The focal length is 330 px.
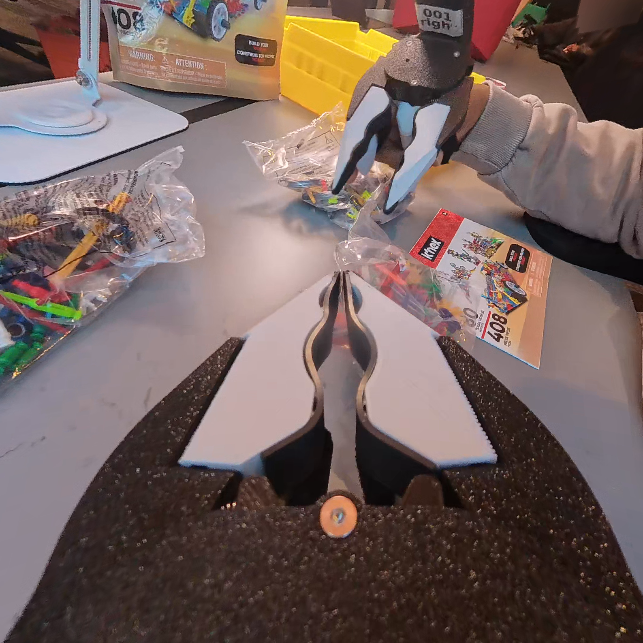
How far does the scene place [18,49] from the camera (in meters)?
1.863

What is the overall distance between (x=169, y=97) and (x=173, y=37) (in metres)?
0.070

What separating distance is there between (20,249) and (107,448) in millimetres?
113

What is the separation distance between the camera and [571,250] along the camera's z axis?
0.367 m

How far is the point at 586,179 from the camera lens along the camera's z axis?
331mm

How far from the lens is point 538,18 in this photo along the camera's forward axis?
2954 millimetres

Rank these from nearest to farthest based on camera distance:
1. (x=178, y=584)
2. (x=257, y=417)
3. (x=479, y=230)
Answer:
(x=178, y=584) < (x=257, y=417) < (x=479, y=230)

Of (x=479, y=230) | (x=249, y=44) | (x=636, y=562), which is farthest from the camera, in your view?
(x=249, y=44)

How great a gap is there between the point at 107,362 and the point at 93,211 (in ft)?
0.321

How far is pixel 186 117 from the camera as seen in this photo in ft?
1.433

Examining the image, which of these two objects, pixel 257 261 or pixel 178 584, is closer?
pixel 178 584

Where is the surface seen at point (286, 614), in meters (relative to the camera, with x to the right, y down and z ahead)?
(-0.004, 0.038, 0.044)

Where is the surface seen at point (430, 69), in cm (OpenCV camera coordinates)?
(9.4, -21.6, 26.3)

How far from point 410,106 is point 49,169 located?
13.03 inches

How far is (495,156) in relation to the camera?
0.341m

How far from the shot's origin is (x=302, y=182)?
32.2 centimetres

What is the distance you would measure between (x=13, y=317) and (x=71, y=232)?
5.6 centimetres

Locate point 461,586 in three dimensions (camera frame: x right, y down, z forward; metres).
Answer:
(0.020, 0.036, 0.045)

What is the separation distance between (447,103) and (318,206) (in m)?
0.146

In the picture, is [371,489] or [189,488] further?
[371,489]

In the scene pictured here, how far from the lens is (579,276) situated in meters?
0.357

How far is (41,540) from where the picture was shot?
153mm
